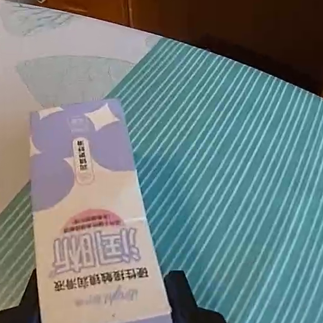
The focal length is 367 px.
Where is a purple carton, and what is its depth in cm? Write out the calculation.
Pixel: (99, 259)
Endpoints: (37, 280), (157, 262)
Apparent span = sqrt((157 - 37)^2 + (280 - 262)^2) = 121 px
Actual span: about 3.4 cm
Depth = focal length * actual span / apparent span = 367 * 3.4 / 121 = 10.3 cm
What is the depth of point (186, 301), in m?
0.097
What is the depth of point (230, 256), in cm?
13.7
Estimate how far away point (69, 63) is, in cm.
21.3
